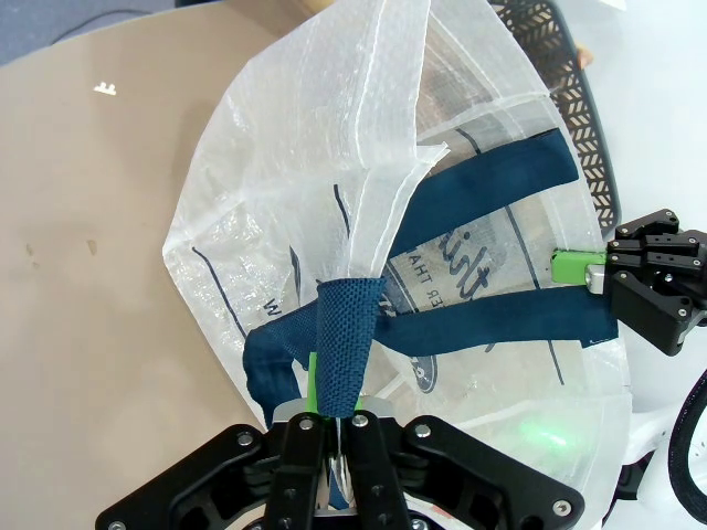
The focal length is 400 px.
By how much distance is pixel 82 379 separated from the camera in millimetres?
274

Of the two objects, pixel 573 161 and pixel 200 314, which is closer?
pixel 573 161

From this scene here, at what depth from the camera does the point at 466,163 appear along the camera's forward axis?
21.4 centimetres

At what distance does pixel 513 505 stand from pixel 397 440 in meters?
0.040

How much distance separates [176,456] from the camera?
311mm

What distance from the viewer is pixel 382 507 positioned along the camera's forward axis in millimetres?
72

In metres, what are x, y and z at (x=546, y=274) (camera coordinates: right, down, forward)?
(0.135, 0.001, 0.245)

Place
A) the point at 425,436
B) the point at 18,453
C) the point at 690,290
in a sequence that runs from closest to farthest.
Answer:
1. the point at 425,436
2. the point at 690,290
3. the point at 18,453

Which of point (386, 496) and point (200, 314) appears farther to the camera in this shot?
point (200, 314)

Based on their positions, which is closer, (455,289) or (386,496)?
(386,496)

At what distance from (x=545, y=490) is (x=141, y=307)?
1.021 feet

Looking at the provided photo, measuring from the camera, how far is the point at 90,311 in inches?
11.00

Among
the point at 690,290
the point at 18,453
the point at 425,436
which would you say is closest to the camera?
the point at 425,436

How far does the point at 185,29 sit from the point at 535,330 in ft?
1.275

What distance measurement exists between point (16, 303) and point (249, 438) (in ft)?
0.924

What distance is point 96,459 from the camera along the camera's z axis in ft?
0.904

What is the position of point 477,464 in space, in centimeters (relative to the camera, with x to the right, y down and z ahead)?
(3.3, 4.7, 8.7)

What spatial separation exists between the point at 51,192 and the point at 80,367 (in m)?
0.145

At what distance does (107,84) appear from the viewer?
0.277 meters

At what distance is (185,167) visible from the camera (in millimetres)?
316

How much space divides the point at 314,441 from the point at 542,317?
19.8 cm

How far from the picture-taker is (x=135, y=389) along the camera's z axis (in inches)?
11.68

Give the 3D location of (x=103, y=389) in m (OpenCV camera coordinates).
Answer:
(-0.201, 0.096, 0.283)
